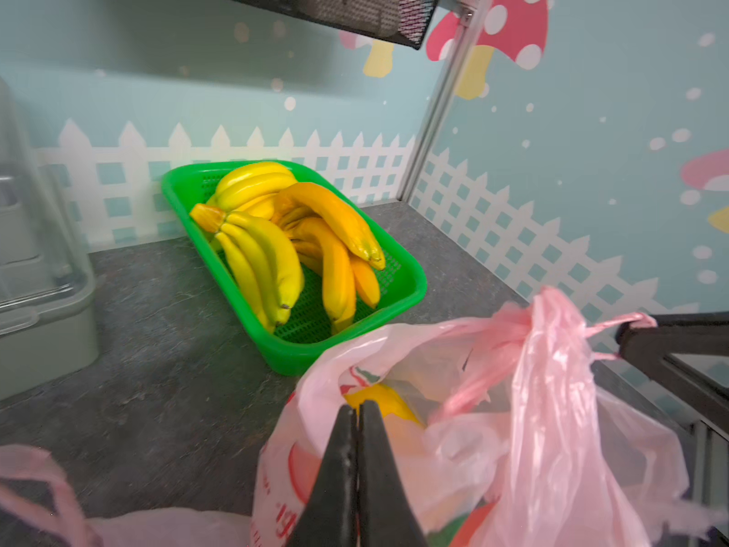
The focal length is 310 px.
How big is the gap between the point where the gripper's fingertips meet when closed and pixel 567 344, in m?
0.095

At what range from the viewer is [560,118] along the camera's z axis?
1.952 feet

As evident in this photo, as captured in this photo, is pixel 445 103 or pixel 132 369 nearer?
pixel 132 369

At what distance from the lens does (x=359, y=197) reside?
2.628ft

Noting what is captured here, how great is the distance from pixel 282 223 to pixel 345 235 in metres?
0.151

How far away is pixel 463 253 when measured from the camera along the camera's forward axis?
0.731 meters

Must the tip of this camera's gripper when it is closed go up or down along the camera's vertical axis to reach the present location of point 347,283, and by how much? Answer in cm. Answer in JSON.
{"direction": "up", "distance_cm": 3.7}

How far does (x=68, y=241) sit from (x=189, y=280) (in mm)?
185

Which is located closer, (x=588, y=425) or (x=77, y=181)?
(x=588, y=425)

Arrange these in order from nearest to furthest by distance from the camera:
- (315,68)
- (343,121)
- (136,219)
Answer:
(136,219)
(315,68)
(343,121)

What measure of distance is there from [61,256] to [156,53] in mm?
284

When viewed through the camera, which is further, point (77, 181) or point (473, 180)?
point (473, 180)

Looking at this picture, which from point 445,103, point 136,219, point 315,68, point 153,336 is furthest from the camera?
point 445,103

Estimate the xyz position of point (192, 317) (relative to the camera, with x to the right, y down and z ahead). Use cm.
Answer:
(-22.5, 5.4, 39.1)

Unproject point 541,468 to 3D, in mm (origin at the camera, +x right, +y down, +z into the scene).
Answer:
(62, 64, 112)

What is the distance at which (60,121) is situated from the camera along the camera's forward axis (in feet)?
1.149

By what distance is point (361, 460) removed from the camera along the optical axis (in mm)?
74

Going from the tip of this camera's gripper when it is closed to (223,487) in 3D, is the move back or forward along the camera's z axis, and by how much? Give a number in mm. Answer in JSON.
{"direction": "forward", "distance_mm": 183}

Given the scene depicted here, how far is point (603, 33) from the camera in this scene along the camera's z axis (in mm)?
522

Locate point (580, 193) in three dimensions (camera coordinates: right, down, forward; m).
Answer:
(0.414, -0.145, 0.599)

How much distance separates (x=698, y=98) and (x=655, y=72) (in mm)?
70

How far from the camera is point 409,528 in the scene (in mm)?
58

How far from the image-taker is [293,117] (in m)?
0.547

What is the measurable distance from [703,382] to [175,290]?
1.636 feet

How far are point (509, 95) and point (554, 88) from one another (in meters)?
0.086

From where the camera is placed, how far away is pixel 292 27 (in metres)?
0.459

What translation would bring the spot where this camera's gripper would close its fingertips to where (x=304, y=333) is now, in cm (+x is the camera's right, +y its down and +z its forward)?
(-8.1, 2.9, 32.6)
